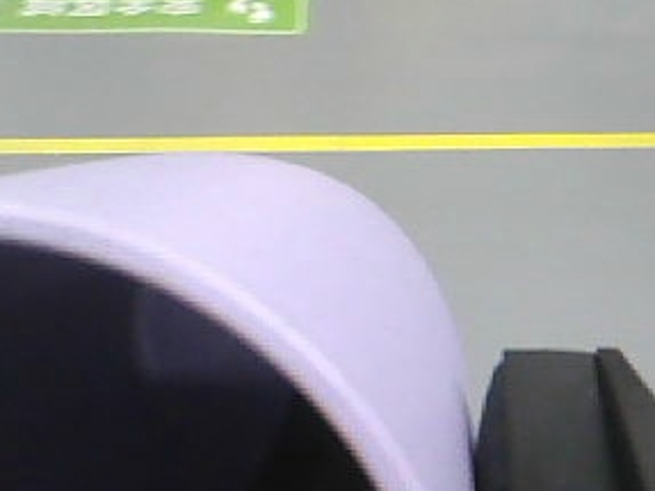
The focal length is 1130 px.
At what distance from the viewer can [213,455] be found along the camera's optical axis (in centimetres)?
19.6

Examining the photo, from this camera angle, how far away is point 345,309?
102 mm

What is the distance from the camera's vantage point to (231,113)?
2419 millimetres

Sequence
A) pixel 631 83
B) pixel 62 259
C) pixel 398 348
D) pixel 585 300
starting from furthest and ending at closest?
pixel 631 83
pixel 585 300
pixel 62 259
pixel 398 348

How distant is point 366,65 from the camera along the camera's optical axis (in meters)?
2.579

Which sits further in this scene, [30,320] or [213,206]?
[30,320]

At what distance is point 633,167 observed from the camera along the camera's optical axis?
2.201 metres

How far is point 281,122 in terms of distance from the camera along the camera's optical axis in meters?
2.381

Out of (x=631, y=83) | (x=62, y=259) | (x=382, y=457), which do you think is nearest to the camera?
(x=382, y=457)

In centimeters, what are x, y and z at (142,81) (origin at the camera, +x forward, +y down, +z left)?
(253.1, -36.6, 40.8)

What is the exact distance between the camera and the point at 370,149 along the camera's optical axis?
2282 mm

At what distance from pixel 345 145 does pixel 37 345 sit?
7.035 ft

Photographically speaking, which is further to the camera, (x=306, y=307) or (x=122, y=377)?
(x=122, y=377)

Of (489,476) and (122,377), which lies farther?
(122,377)

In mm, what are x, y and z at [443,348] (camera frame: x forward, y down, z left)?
(125, 11, -13)

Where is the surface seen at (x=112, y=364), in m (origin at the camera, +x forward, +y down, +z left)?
(0.187, 0.018, 0.034)

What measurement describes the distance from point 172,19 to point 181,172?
8.946 feet

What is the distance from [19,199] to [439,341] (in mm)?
48

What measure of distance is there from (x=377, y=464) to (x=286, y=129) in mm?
2295

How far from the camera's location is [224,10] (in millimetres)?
2815

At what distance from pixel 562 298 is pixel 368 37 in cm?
102.6

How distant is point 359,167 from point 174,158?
6.880 feet

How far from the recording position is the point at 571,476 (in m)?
0.093
